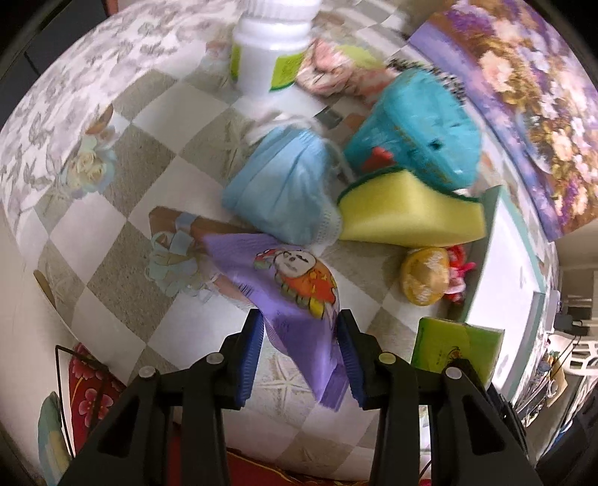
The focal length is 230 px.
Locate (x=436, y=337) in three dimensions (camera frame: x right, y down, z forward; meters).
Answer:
(0.092, 0.054, 0.125)

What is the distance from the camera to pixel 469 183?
0.366 ft

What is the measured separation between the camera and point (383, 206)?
103mm

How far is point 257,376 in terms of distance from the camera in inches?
5.82

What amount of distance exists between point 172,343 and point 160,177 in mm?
120

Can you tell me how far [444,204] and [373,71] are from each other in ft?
0.50

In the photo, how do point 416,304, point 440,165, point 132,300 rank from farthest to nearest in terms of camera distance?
1. point 416,304
2. point 132,300
3. point 440,165

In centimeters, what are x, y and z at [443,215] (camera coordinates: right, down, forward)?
(8.4, -2.4, 11.2)

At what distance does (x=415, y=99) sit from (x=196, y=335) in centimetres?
20.6

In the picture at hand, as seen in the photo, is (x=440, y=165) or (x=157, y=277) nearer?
(x=440, y=165)

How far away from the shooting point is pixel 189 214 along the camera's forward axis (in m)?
0.14

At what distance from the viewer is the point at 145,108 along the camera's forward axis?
13.7 centimetres

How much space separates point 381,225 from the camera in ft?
0.37

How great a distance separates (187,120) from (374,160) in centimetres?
15.1

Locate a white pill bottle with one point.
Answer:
(273, 41)

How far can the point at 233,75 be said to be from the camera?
140 mm

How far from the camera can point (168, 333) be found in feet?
0.44

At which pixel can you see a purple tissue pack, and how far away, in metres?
(295, 299), 0.096 metres

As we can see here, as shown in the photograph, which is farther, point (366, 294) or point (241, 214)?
point (366, 294)
